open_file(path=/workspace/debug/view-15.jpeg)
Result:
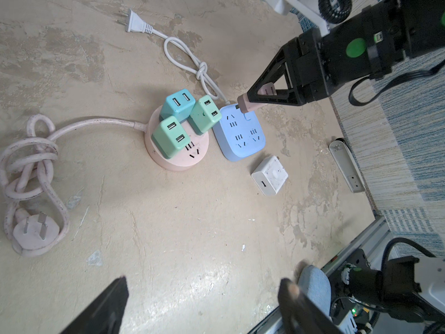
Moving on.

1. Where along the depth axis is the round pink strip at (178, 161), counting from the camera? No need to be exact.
27 centimeters, roughly.
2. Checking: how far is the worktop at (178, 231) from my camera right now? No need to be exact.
28 centimeters or so.
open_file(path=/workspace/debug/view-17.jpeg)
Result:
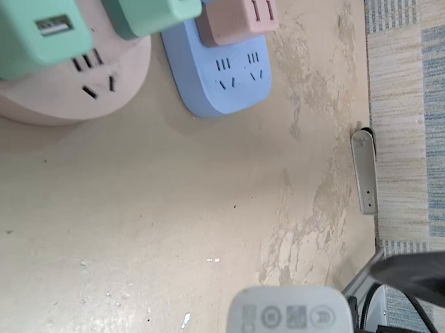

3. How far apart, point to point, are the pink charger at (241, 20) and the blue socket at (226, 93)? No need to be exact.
Somewhere around 6 centimeters.
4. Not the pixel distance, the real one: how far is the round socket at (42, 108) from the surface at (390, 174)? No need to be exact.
67 centimeters
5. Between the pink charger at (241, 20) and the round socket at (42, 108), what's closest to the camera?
The round socket.
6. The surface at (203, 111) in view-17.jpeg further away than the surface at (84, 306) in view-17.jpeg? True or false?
True.
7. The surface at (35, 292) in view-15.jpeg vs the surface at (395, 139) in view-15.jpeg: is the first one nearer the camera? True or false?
True.
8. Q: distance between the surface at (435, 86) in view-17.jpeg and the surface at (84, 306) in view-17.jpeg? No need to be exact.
Best guess: 67 centimeters.
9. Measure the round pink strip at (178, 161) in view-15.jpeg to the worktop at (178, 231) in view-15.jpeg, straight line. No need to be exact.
My estimate is 10 centimeters.
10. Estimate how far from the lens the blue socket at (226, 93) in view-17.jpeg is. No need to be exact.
27 centimeters from the camera.
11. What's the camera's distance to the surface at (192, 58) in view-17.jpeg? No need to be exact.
It's roughly 25 centimeters from the lens.
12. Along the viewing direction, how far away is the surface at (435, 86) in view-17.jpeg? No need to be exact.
59 centimeters from the camera.
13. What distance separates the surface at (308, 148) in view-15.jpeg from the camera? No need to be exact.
Estimated at 53 centimeters.
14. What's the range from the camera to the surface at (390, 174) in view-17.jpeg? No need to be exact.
Roughly 67 centimeters from the viewpoint.
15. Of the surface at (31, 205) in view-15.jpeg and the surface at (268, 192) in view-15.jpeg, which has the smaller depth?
The surface at (31, 205) in view-15.jpeg is closer.
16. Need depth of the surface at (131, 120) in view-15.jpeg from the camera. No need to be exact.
27 centimeters from the camera.
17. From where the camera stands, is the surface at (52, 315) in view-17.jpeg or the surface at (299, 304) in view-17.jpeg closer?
The surface at (299, 304) in view-17.jpeg is nearer.
